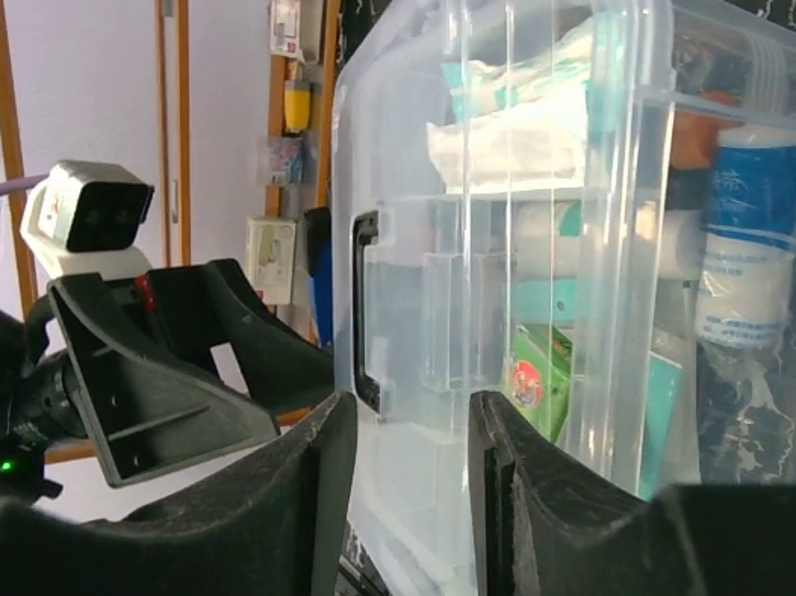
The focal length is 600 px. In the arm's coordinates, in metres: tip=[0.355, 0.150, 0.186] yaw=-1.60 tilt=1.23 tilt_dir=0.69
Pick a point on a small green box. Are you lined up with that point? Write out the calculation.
Small green box: pixel (539, 375)
Spot straight below the gripper: (558, 383)
Offset right in the image ≈ -0.008 m
Offset up in the image ≈ 0.002 m
Image right, in the arm's axes = (cos(yaw), sin(yaw)) = (cos(-1.60), sin(-1.60)) = (-0.029, -1.000)
Image up, in the arm's axes = (-sin(yaw), cos(yaw)) = (1.000, -0.029)
Move = offset right × image right + offset up × image up = -0.008 × (-0.029, -1.000) + 0.002 × (1.000, -0.029) = (0.002, 0.008) m
Target = tip + move = (0.355, 0.150) + (0.002, 0.008) = (0.357, 0.158) m
Distance to move = √(0.002² + 0.008²) = 0.008 m
Lined up (within 0.02 m)? 0.008 < 0.02, so yes
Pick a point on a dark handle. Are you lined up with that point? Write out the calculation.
Dark handle: pixel (368, 224)
Spot straight below the gripper: (558, 383)
Offset right in the image ≈ -0.120 m
Offset up in the image ≈ 0.055 m
Image right, in the arm's axes = (cos(yaw), sin(yaw)) = (cos(-1.60), sin(-1.60)) = (-0.029, -1.000)
Image up, in the arm's axes = (-sin(yaw), cos(yaw)) = (1.000, -0.029)
Move = offset right × image right + offset up × image up = -0.120 × (-0.029, -1.000) + 0.055 × (1.000, -0.029) = (0.058, 0.118) m
Target = tip + move = (0.355, 0.150) + (0.058, 0.118) = (0.413, 0.268) m
Distance to move = √(0.058² + 0.118²) = 0.131 m
Lined up (within 0.02 m)? 0.131 ≥ 0.02, so no
